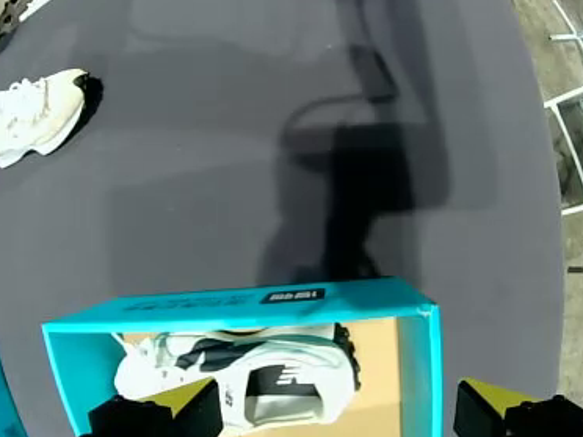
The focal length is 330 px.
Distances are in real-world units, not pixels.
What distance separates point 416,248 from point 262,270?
17.4cm

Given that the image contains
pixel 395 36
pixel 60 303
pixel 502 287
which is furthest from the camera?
pixel 60 303

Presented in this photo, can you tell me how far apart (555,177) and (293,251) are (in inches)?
13.82

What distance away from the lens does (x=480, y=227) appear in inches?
13.39

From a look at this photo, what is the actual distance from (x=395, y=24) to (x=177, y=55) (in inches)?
11.46

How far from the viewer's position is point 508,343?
1.070 feet

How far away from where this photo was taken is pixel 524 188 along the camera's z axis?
0.335 m

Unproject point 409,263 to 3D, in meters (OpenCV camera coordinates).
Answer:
(0.131, 0.049, 0.349)

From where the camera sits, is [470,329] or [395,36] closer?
[470,329]

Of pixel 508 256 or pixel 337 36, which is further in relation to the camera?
pixel 337 36

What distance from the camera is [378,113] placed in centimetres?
36.3

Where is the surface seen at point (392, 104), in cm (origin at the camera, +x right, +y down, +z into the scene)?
(11.4, -13.7, 36.1)

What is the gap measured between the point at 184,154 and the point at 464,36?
394 mm

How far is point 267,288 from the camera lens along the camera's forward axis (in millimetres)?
350

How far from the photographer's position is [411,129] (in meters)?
0.357

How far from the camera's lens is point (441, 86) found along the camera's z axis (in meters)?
0.355

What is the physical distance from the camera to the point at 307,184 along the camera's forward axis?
0.369m

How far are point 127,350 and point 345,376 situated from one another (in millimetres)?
294

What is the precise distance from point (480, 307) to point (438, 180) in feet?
0.524

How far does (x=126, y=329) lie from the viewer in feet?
0.791

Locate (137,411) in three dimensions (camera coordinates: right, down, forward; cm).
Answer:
(-4.2, 4.7, 6.8)

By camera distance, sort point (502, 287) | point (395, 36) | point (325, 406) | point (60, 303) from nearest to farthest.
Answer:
1. point (325, 406)
2. point (502, 287)
3. point (395, 36)
4. point (60, 303)

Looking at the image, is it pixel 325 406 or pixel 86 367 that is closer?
pixel 325 406
